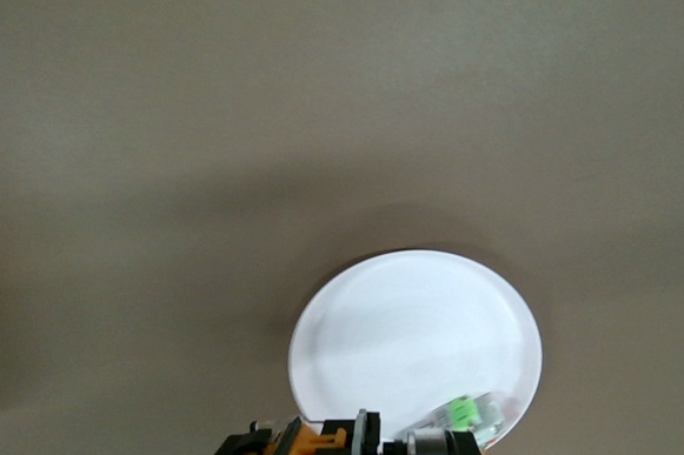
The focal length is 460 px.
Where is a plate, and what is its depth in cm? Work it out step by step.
Position in the image: (412, 332)
Edges: (291, 345), (540, 345)
Apparent size = 540 - 291 = 249 px
Physical size ~ 18.3 cm
Depth = focal length * physical size / apparent size = 460 * 18.3 / 249 = 33.8 cm
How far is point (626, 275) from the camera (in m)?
0.330
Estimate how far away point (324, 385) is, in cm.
35.3
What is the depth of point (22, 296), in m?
0.337
